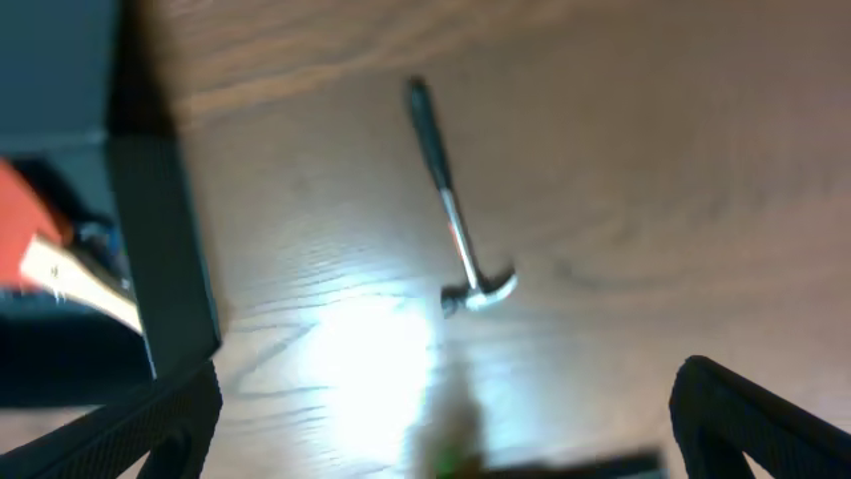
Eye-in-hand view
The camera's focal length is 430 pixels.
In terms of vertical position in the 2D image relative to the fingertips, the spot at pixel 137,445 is further down.
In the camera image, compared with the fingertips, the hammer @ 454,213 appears higher.
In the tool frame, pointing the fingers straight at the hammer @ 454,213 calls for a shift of 2.4 cm right and 5.4 cm down.
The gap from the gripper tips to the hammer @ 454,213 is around 25.5 cm.
